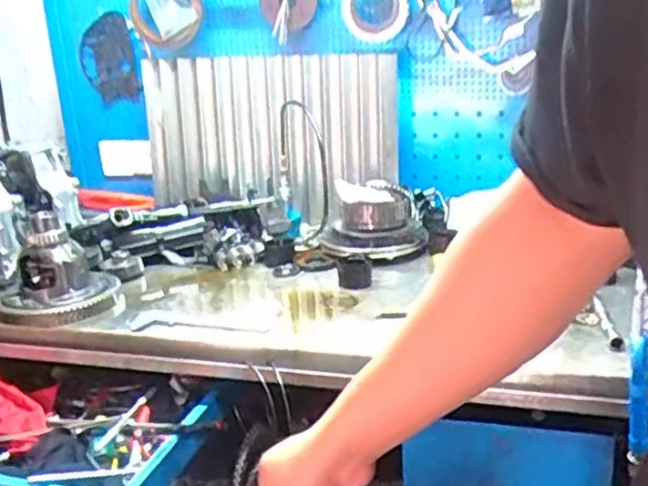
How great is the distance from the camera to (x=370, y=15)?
1.45m

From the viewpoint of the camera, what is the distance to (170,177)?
5.762 feet

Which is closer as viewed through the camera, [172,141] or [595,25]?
[595,25]

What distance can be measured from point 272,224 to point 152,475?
2.425ft

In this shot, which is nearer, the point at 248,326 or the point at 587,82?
the point at 587,82

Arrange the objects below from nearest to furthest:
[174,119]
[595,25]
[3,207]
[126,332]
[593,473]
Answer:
1. [595,25]
2. [593,473]
3. [126,332]
4. [3,207]
5. [174,119]

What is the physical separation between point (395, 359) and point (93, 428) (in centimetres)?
72.2

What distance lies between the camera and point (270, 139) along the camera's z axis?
161.8 cm

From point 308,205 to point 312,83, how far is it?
273 mm

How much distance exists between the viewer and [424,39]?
1.47m

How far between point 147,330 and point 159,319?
0.159 feet

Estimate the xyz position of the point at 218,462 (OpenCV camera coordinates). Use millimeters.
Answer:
(-214, 446, 1453)

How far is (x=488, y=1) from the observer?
1334mm

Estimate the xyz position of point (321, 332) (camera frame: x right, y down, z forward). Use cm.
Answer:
(-0.4, 15.0, 119.6)

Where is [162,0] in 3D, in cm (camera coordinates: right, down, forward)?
(-31.7, -47.8, 142.2)

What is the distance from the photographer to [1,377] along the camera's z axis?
121.1cm

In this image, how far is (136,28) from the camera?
1507 millimetres

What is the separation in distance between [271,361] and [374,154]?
639mm

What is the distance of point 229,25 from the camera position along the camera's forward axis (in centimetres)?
150.8

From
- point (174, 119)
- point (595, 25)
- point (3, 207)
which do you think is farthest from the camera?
point (174, 119)

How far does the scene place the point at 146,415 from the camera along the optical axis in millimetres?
1085

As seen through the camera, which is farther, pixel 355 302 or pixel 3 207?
pixel 3 207

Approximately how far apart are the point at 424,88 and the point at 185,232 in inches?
23.56
